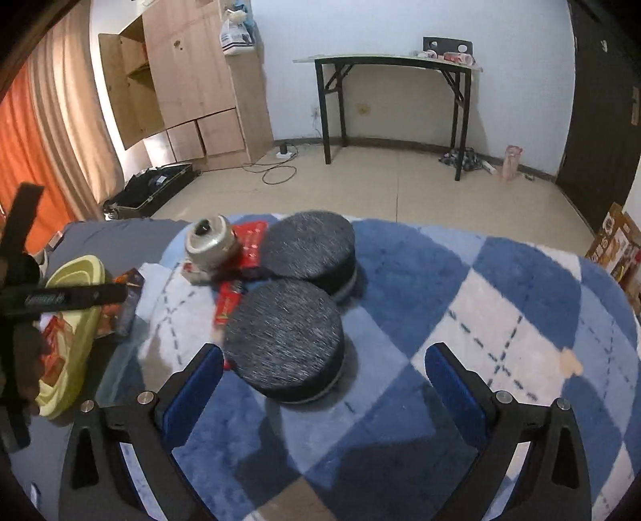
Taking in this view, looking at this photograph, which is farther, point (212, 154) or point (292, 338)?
point (212, 154)

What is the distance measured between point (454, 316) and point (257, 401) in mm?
140

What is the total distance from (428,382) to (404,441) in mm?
38

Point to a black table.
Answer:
(393,64)

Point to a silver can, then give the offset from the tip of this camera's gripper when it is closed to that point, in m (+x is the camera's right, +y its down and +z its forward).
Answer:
(208, 243), offset (-0.085, -0.058, 0.044)

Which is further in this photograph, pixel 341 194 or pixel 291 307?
pixel 341 194

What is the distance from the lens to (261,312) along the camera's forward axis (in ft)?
0.407

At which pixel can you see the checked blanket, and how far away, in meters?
(481, 301), 0.153 meters

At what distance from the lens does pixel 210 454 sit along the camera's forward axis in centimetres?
11.3

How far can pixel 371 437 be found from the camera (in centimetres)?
11.4

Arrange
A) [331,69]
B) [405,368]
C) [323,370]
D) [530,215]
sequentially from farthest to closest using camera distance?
[331,69] > [530,215] > [405,368] > [323,370]

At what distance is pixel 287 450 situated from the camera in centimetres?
11.4

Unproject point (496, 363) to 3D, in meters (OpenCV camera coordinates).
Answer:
(0.112, 0.059, 0.123)

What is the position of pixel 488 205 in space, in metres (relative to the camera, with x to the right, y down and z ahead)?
(0.890, -0.352, 1.084)

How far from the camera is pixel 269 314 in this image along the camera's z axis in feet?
0.403

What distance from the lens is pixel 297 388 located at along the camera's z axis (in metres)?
0.102

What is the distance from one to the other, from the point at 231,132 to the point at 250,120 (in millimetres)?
150

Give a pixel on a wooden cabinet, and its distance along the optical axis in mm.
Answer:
(192, 80), 1087 mm

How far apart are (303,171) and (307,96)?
63.2 centimetres

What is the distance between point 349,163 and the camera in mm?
1424

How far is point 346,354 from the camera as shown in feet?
0.489
